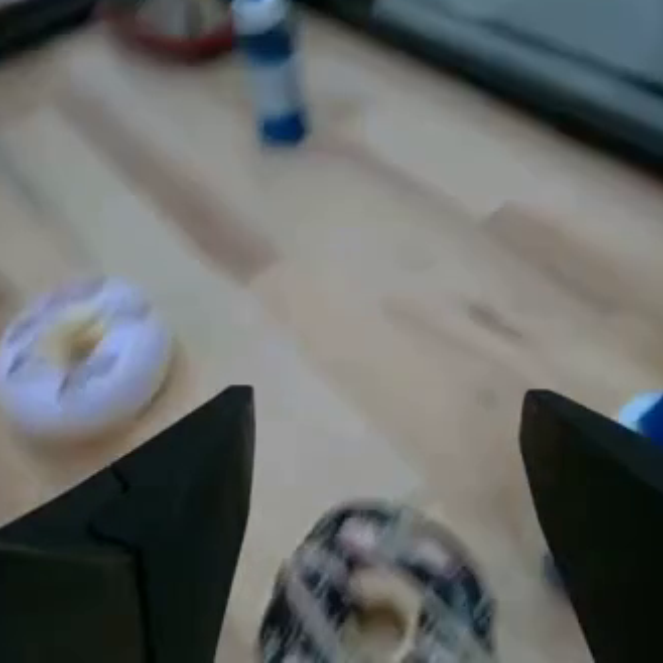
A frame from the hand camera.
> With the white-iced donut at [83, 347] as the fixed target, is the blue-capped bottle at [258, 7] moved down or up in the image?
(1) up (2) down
2
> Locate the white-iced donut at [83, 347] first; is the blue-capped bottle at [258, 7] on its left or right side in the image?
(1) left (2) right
2
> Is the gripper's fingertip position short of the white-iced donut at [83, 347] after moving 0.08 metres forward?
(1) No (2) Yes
2
